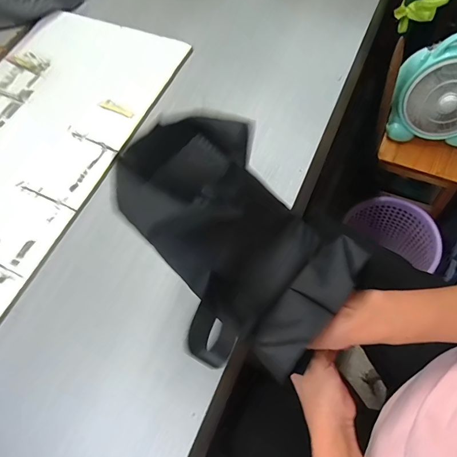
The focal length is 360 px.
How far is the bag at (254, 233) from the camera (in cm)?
33.6
